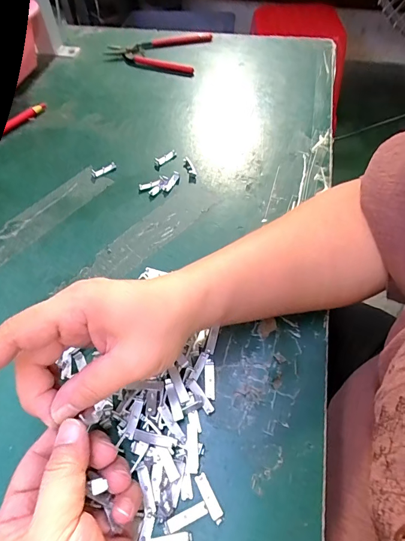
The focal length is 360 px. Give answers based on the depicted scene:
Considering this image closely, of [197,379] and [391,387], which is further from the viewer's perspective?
[197,379]

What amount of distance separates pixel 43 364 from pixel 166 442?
9.9cm

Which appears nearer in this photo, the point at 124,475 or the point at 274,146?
the point at 124,475

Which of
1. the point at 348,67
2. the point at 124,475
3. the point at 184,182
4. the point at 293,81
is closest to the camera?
the point at 124,475

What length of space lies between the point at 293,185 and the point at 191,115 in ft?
0.589

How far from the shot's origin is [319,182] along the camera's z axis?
389mm

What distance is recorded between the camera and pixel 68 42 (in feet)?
1.916

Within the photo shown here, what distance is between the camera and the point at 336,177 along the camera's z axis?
5.481 feet

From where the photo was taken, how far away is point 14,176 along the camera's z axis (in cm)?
41.0

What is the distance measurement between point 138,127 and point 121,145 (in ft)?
0.133

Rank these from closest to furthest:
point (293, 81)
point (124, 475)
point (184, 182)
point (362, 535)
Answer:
point (124, 475)
point (362, 535)
point (184, 182)
point (293, 81)

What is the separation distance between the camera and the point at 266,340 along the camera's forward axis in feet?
0.943

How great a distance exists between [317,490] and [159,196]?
29.5 cm

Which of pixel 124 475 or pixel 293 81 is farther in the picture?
pixel 293 81

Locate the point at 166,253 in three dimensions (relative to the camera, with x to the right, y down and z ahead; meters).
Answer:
(-0.035, -0.016, 0.342)

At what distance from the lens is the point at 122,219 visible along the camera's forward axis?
1.210ft

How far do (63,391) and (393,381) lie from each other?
0.192 m

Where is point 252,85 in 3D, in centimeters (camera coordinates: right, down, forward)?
(6.9, -25.6, 49.5)

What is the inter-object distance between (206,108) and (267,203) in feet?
0.611

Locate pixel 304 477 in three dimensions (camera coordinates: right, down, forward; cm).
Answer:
(6.6, 13.5, 23.4)

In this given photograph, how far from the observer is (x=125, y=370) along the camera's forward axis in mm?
197

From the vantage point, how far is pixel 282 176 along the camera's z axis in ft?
1.299

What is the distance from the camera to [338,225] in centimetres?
26.7
